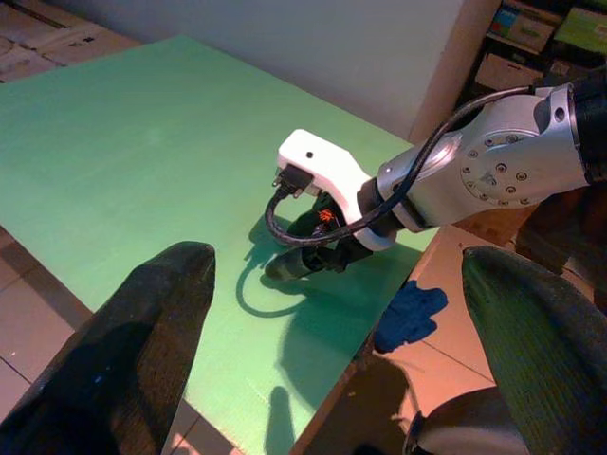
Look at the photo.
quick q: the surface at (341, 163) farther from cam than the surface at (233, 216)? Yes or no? No
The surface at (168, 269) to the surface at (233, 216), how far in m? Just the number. 0.326
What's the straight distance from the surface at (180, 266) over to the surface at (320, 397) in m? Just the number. 0.247
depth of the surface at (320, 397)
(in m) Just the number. 0.293
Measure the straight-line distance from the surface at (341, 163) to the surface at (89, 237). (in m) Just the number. 0.241
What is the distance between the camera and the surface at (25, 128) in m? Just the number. 0.441
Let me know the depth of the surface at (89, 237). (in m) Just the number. 0.350
